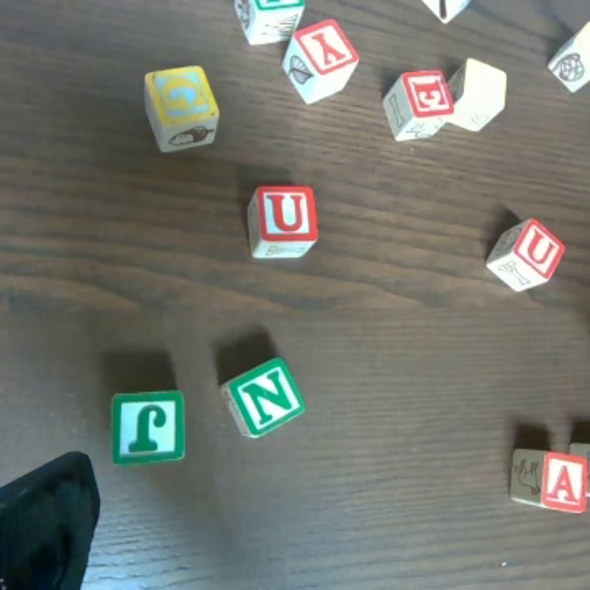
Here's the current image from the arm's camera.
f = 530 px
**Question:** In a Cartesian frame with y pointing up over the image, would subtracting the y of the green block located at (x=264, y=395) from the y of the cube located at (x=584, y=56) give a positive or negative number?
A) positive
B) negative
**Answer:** A

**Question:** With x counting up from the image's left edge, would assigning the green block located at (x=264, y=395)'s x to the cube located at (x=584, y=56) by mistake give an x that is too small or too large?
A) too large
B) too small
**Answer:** B

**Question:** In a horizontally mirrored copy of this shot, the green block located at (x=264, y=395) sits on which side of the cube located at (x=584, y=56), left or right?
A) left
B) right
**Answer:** B

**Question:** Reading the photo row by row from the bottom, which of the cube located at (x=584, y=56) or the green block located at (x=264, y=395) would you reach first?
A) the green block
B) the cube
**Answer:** A

